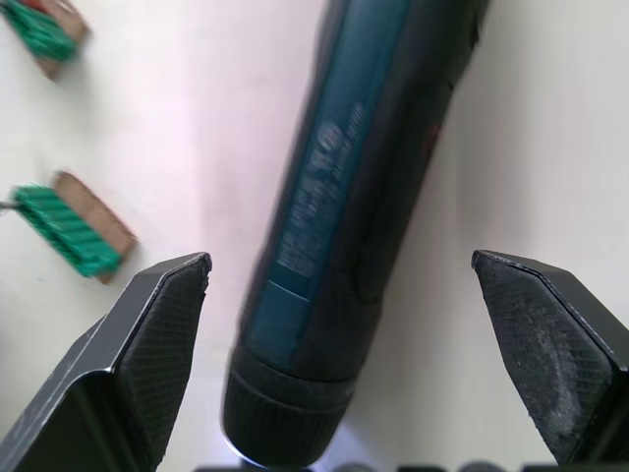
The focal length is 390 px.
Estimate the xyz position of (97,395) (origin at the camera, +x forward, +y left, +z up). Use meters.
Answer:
(0.057, 0.033, -0.024)

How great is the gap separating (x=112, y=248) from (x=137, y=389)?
100 mm

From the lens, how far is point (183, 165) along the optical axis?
0.434 feet

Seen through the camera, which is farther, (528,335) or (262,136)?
(262,136)

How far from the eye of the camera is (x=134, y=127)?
0.137 m

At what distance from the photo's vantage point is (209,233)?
13.2 cm

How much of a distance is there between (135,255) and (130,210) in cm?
1.7

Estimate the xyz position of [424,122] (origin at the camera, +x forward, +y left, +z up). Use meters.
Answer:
(0.086, -0.024, 0.025)

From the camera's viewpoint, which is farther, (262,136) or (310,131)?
(262,136)

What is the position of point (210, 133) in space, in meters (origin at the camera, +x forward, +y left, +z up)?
(0.126, 0.034, 0.033)

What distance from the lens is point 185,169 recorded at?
0.132 meters

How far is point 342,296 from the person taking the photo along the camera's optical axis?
0.315ft

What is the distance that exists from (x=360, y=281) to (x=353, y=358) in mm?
22

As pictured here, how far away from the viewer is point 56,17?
14.1 centimetres

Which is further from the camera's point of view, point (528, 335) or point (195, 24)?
point (195, 24)

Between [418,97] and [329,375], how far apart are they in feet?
0.233

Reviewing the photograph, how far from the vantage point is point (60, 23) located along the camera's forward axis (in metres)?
0.140

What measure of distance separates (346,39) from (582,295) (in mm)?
69

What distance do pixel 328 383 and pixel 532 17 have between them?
0.105 m

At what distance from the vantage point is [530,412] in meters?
0.077

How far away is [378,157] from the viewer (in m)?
0.085
